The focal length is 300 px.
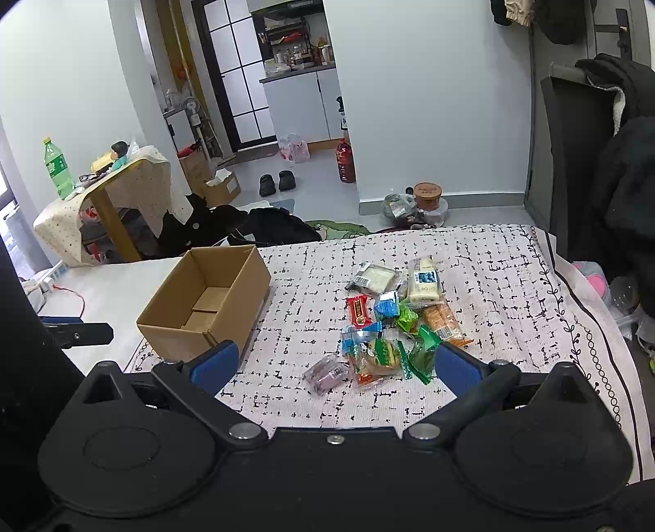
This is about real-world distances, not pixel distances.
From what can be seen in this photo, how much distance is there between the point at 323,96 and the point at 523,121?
66.98 inches

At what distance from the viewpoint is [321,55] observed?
2.181 meters

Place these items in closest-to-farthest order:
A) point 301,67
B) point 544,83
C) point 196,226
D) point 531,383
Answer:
point 531,383 < point 544,83 < point 196,226 < point 301,67

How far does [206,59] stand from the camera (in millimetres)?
2485

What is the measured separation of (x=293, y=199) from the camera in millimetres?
1926

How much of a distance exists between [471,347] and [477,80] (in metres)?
1.298

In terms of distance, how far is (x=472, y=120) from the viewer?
1.234 metres

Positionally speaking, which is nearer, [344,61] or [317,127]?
[344,61]

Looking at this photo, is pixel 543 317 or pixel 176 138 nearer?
pixel 543 317

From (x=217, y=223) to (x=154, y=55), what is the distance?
7.857ft

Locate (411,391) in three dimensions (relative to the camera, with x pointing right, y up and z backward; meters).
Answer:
(0.096, -0.153, -0.355)

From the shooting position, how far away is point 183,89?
260.1 cm

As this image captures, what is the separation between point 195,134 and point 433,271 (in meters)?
3.145

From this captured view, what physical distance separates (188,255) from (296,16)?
283.9 cm

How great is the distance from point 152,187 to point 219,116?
223.6cm

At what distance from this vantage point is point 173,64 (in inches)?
95.66

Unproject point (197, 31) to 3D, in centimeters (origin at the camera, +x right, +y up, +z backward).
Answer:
(-147.4, 253.9, -226.2)

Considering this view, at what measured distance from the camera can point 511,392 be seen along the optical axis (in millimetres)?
76

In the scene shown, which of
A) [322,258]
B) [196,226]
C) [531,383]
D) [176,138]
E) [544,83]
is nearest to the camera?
[531,383]

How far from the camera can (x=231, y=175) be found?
205.7 cm

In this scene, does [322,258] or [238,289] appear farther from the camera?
[322,258]

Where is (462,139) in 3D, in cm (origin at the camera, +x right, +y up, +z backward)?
(62.2, 63.7, -131.0)

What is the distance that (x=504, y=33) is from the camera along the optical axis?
899 millimetres
